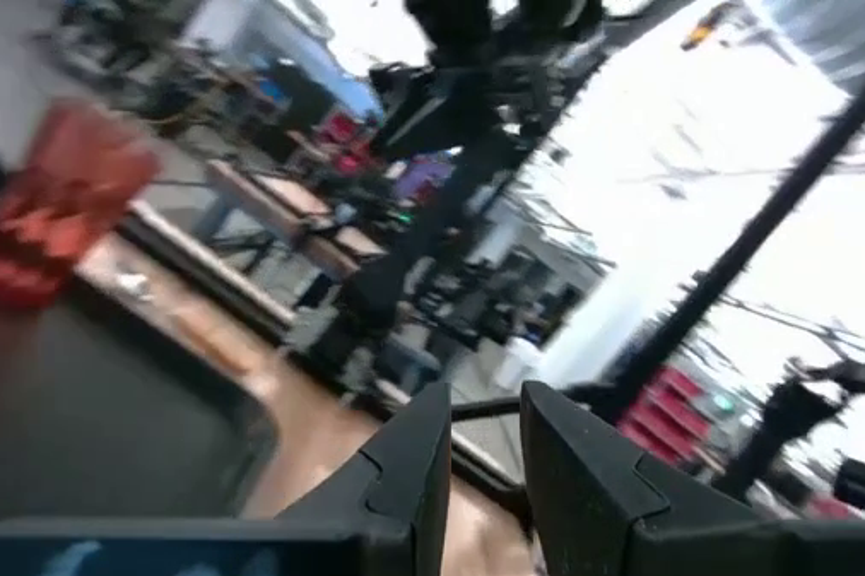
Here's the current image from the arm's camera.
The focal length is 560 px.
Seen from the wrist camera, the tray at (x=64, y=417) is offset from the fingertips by 10.7 inches to the left.
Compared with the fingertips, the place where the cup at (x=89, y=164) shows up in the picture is higher.
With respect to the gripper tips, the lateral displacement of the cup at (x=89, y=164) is 11.1 inches to the left.
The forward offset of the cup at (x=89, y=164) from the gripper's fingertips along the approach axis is 13.3 inches.
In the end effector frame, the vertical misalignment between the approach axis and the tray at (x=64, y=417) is 5.6 inches down.
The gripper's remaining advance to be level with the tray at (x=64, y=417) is 9.3 inches.
